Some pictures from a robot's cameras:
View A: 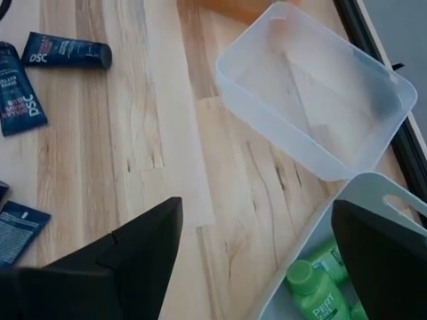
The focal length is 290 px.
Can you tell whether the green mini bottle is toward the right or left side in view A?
Right.

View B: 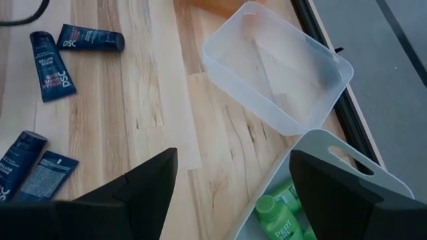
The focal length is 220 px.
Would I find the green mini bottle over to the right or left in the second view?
Right.

